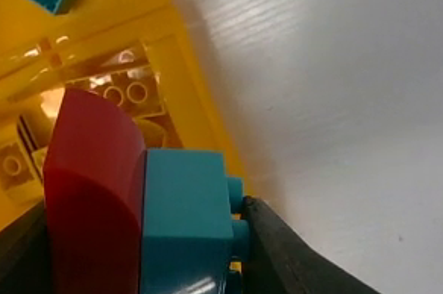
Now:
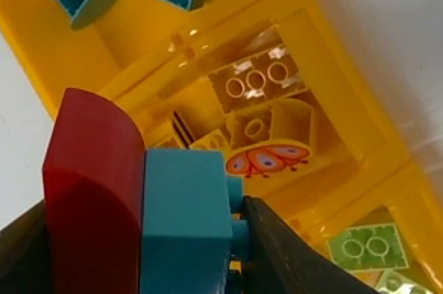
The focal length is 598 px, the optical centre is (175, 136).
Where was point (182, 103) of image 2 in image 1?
[30, 109]
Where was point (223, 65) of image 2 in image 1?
[82, 77]
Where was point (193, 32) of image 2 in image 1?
[62, 39]
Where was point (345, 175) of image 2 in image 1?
hidden
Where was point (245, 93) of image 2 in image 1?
hidden
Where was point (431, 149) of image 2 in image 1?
[267, 184]
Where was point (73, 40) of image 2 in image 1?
out of view
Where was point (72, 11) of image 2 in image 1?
out of view
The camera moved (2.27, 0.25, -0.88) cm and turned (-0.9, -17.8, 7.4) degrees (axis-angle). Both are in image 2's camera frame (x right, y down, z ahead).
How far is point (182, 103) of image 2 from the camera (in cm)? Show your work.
Same point in image 1: (30, 109)
Lens distortion: small
With the camera's turn undone = (30, 109) rotated by (0.9, 17.8, -7.4) degrees = (215, 107)
Shift in x = 215 - 182 = 33 px
Pixels from centre = 215 - 175 = 40 px
Depth = (focal length * move right - pixels from centre * move ahead) / shift = (598 * 2.27 - 40 * (-0.88)) / 33 = (1357.46 - (-35.2)) / 33 = 1392.66 / 33 = 42.2 cm
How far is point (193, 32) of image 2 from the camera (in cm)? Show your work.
Same point in image 1: (62, 39)
Lens distortion: small
With the camera's turn undone = (62, 39) rotated by (0.9, 17.8, -7.4) degrees = (237, 34)
Shift in x = 237 - 193 = 44 px
Pixels from centre = 237 - 175 = 62 px
Depth = (focal length * move right - pixels from centre * move ahead) / shift = (598 * 2.27 - 62 * (-0.88)) / 44 = (1357.46 - (-54.56)) / 44 = 1412.02 / 44 = 32.1 cm
